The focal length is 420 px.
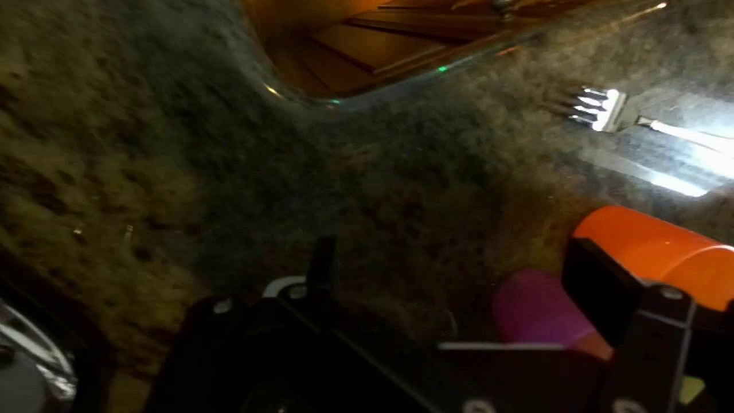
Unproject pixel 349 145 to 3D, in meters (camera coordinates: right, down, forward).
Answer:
(-0.013, -0.038, 0.255)

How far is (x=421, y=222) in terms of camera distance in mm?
291

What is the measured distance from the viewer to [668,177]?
1.081ft

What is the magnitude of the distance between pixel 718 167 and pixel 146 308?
1.440ft

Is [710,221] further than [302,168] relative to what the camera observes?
Yes

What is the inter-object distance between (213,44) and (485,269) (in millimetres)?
239

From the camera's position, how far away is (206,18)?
21.0 centimetres

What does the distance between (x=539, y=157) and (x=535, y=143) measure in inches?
0.45

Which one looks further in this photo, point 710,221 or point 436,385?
point 710,221

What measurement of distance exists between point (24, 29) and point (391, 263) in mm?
237

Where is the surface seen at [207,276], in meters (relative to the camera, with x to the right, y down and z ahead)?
(-0.104, 0.044, 0.269)

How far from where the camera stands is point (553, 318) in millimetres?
273

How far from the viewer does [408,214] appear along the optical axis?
28.6cm

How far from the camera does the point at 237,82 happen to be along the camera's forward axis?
8.87 inches

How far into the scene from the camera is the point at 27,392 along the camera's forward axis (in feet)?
0.77

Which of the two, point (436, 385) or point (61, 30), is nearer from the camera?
point (436, 385)

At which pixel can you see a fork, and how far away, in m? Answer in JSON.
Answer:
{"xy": [608, 112], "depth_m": 0.291}

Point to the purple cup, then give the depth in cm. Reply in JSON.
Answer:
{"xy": [533, 310], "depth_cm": 28.8}

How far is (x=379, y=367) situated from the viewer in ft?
0.27
